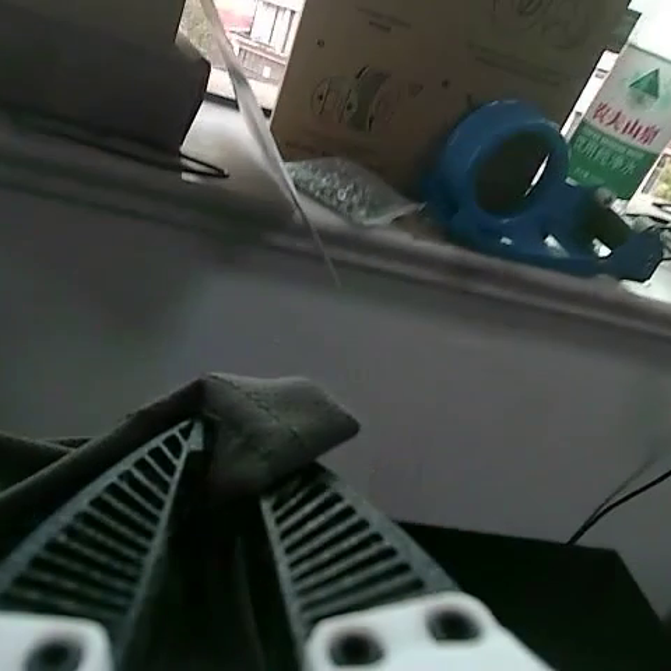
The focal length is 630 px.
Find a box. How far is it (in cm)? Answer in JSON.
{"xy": [386, 73], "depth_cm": 42.2}
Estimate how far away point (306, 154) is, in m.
0.448
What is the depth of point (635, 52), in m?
0.465
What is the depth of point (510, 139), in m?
0.428
